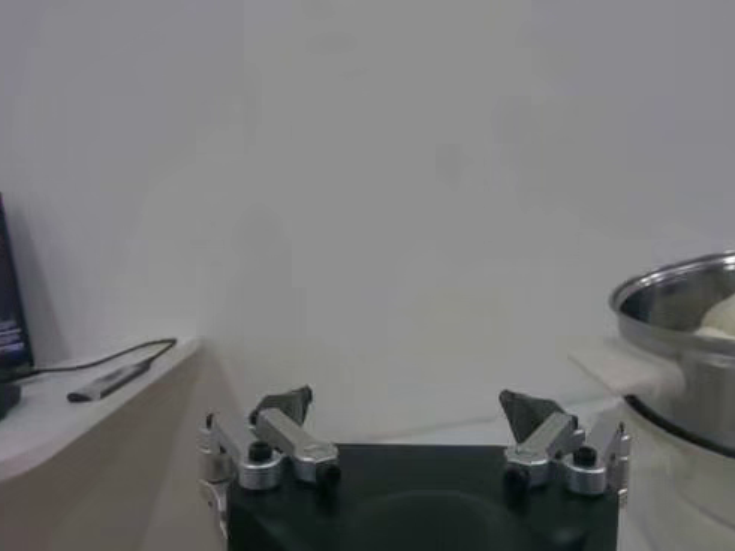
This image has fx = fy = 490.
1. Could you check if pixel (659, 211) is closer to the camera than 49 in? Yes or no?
yes
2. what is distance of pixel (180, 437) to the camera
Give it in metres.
~0.752 m
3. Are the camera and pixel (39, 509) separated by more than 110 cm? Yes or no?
no
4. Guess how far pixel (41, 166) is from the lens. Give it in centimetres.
~71.4 cm
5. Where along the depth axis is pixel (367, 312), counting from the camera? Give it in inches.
~27.5 in
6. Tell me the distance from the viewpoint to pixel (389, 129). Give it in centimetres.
~66.2 cm
